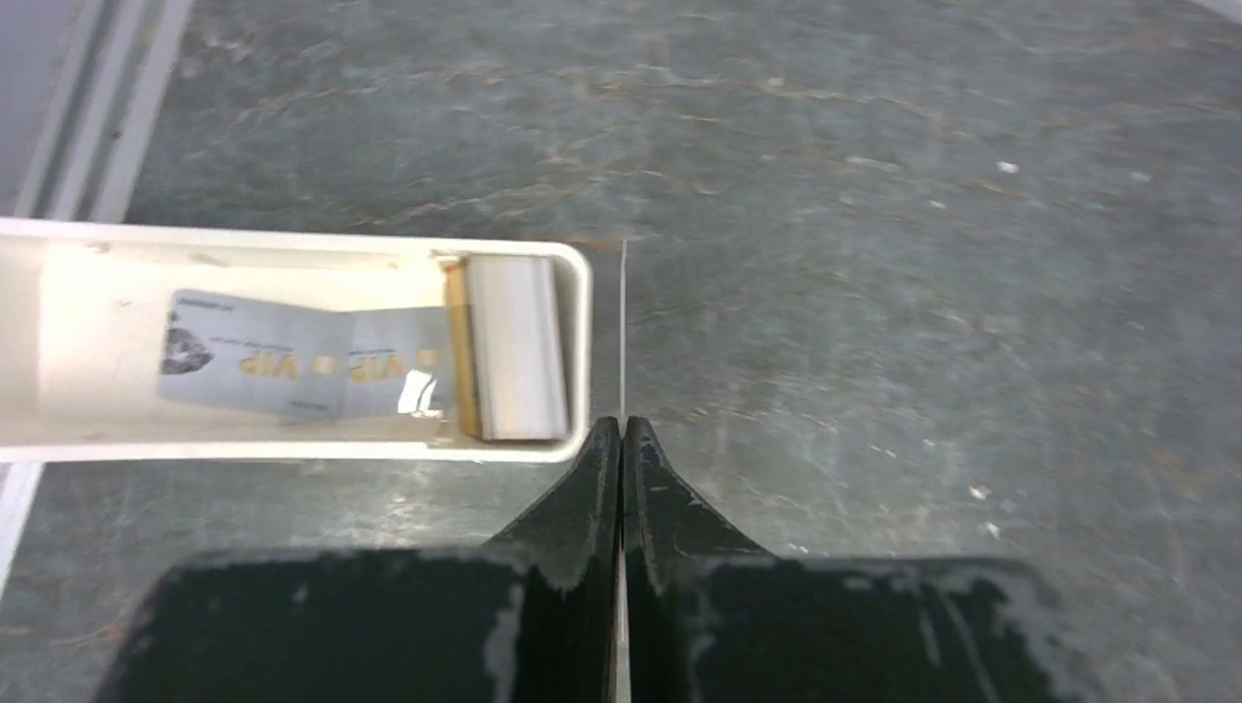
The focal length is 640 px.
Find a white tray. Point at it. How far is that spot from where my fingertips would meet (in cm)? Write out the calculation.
Where the fingertips would meet: pixel (622, 433), depth ≈ 14.9 cm
White tray: pixel (93, 277), depth ≈ 29.9 cm
Ahead = object depth − fingertip depth = 29.9 − 14.9 = 15.0 cm
Right of the fingertips ≈ -25.5 cm
Down from the fingertips ≈ -5.5 cm
Straight-line distance = √(ahead² + right² + down²) = √(15.0² + (-25.5)² + (-5.5)²) = 30.1 cm
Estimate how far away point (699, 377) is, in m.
0.358
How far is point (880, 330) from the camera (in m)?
0.376
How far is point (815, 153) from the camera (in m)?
0.369
